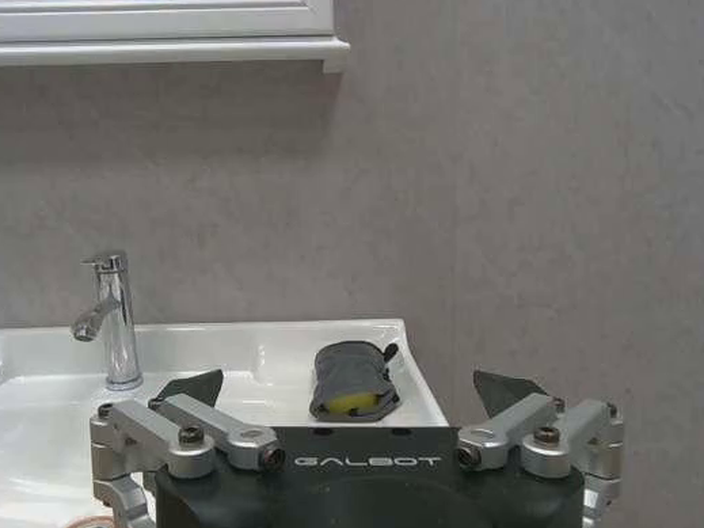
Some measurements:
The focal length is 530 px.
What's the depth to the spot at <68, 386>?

727 millimetres

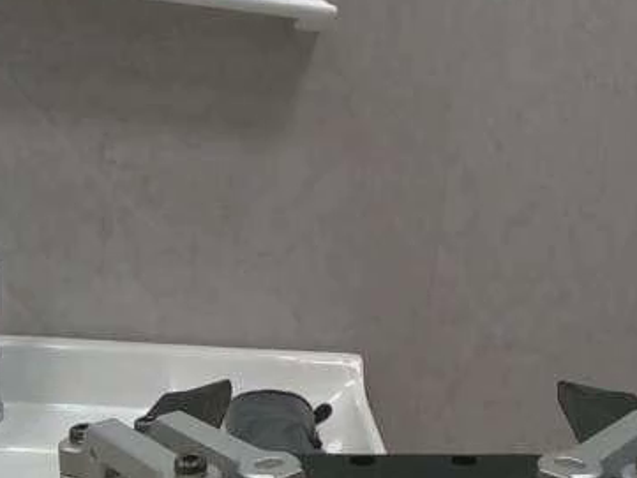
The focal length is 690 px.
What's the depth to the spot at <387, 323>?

831 millimetres

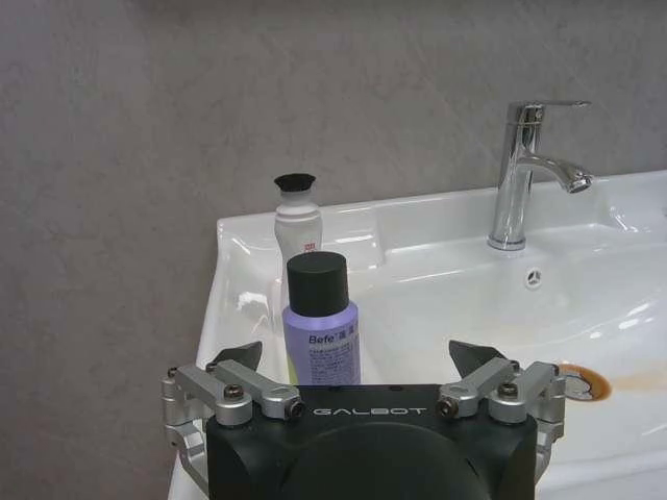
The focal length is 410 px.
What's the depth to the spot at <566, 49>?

578 millimetres

